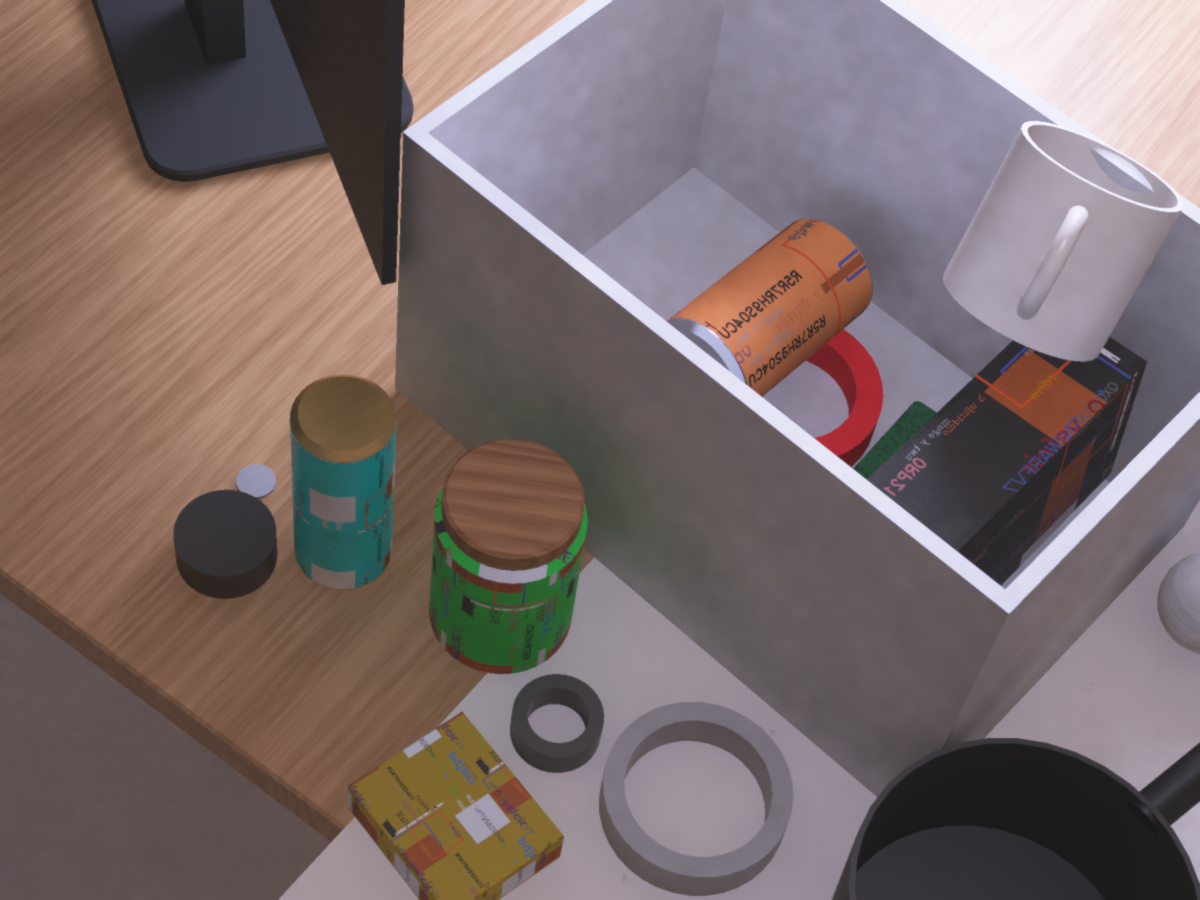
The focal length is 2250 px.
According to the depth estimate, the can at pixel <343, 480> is 112.2 cm from the camera.
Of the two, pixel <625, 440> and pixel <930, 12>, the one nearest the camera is pixel <625, 440>.
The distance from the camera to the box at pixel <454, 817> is 111.9 cm.
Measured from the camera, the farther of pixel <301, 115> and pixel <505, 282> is pixel <301, 115>.
